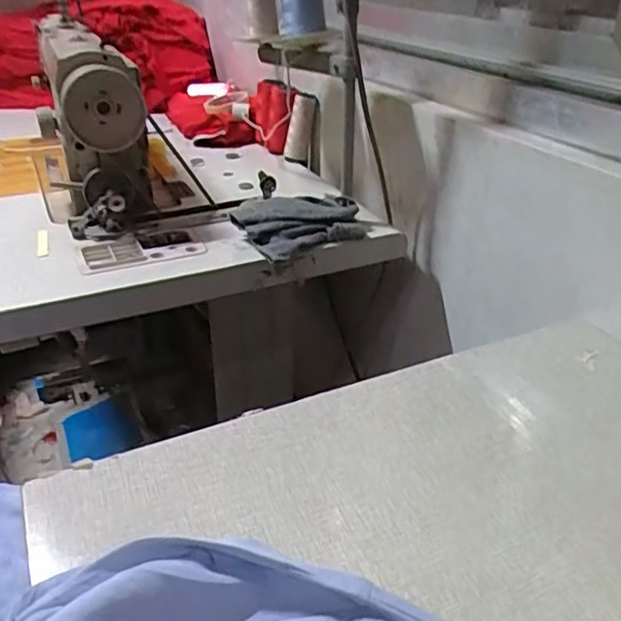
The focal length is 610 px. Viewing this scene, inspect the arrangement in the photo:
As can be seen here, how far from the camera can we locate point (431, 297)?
914mm

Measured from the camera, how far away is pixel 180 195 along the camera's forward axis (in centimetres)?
91.0

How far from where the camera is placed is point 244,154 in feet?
3.531

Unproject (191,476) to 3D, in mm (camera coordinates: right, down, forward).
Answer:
(-86, 119, 437)

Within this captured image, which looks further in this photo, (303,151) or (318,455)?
(303,151)

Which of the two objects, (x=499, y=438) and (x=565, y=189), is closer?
(x=499, y=438)

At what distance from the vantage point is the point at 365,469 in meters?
0.445

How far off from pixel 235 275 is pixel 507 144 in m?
0.345

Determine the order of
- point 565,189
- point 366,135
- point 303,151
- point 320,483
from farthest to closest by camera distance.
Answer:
point 303,151, point 366,135, point 565,189, point 320,483

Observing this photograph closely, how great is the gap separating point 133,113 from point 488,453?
63.0 centimetres

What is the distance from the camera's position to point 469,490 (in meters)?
0.429

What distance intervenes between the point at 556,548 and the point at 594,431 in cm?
12.8

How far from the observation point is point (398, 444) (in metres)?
0.466

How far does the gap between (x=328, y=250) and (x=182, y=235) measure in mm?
191

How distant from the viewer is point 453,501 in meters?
0.419

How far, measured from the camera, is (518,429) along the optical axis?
479mm

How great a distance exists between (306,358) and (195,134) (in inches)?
19.38

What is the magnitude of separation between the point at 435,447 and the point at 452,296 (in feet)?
1.317

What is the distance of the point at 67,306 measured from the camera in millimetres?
655

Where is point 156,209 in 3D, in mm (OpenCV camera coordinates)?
(-218, -142, 857)

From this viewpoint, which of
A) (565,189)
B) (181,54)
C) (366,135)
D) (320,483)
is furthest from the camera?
(181,54)

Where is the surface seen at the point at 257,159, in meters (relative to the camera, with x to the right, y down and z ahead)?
(-0.095, -0.268, 1.075)

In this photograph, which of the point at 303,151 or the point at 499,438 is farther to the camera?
the point at 303,151
